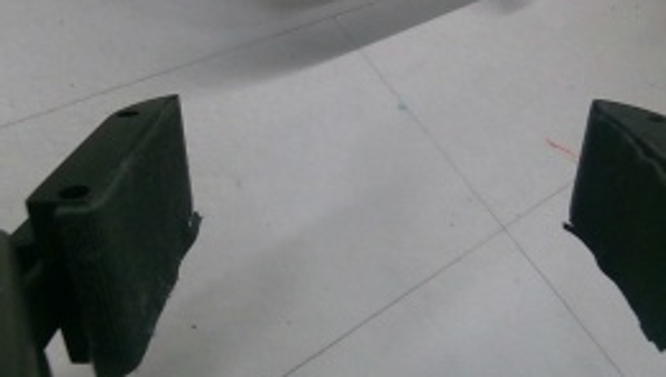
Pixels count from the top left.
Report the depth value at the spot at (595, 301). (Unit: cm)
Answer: 15.8
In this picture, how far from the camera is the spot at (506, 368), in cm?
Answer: 14.3
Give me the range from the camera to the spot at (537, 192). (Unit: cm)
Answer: 17.4
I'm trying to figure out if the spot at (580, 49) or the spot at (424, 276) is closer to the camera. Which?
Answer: spot at (424, 276)
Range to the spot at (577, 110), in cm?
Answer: 19.6
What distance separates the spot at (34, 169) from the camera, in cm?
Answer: 14.2
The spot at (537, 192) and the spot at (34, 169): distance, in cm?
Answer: 14.4
